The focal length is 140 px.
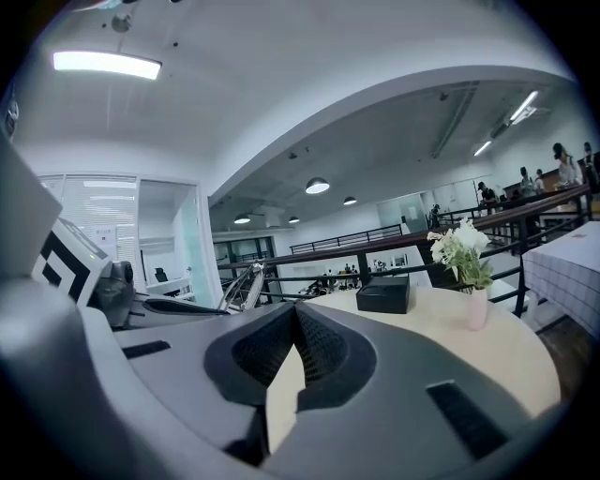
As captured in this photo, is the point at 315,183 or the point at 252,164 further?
the point at 315,183

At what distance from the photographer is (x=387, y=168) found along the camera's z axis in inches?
170.35

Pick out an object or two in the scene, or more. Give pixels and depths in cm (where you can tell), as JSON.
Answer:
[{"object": "pale round table", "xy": [437, 321]}, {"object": "pale vase", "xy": [476, 307]}, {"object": "dark railing", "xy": [375, 245], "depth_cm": 86.6}, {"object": "black box", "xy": [382, 294], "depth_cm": 46.5}]

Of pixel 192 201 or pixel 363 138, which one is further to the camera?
pixel 363 138

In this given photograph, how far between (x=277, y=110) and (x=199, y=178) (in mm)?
1576

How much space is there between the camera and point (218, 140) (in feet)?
6.333

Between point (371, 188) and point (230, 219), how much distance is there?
17.392 ft

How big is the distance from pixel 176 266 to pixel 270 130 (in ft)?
11.856

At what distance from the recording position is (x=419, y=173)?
3829mm

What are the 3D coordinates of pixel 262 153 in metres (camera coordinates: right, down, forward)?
(-0.387, -0.877, 1.375)

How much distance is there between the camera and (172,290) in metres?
2.342

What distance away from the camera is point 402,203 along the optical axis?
15.611 feet

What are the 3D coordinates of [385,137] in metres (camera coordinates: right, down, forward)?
(2.223, -2.471, 2.824)

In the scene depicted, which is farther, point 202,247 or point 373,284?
point 202,247

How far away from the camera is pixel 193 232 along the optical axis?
198.2cm

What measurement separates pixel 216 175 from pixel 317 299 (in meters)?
2.226

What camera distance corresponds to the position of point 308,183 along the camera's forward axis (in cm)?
271.7

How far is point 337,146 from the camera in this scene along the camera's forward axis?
10.197 ft
